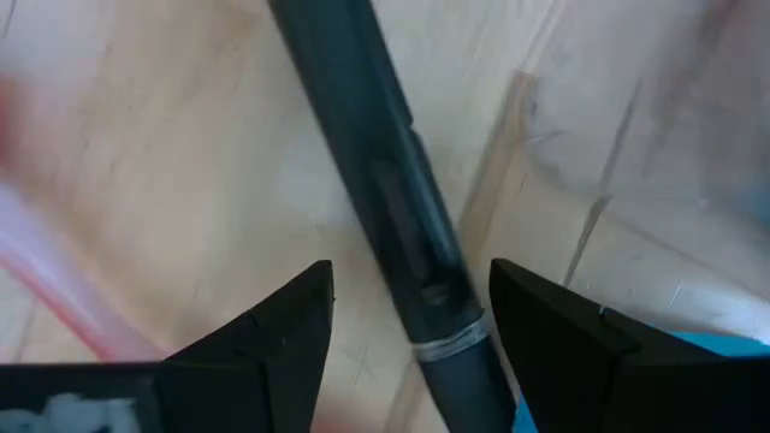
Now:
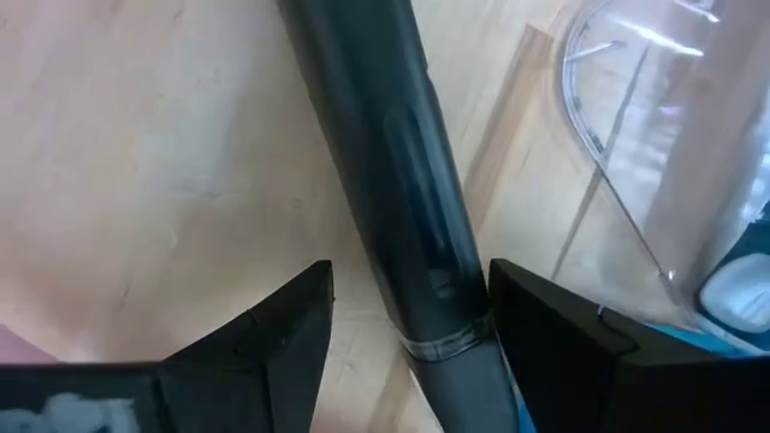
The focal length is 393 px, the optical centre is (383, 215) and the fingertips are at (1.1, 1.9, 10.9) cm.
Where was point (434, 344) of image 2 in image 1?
[432, 346]
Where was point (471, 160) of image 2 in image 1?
[470, 185]
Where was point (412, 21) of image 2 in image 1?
[393, 79]
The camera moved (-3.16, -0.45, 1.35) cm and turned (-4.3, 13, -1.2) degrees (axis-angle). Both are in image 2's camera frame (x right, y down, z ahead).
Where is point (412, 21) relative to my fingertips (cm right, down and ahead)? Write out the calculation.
Same point in image 1: (393, 79)
Lens distortion: small
Without the rotation = (393, 79) rotated by (4.3, -13, 1.2) degrees = (305, 41)
Shift in x = 305 - 412 = -107 px
Pixels from centre = 305 - 383 = -78 px
Depth = (focal length * move right - pixels from centre * move ahead) / shift = (393 * (-3.16) - (-78) * 1.35) / (-107) = (-1241.88 - (-105.3)) / (-107) = -1136.58 / (-107) = 10.6 cm
Right of the camera = (x - centre x) * depth / focal length = (412 - 383) * 10.6 / 393 = 0.8 cm
Down from the camera = (y - centre y) * depth / focal length = (21 - 215) * 10.6 / 393 = -5.2 cm
From the fingertips = (right, down, depth) - fingertips = (0.8, -5.2, 10.6) - (1.1, 1.9, 10.9) = (-0.3, -7.1, -0.3) cm
Between the fingers? no
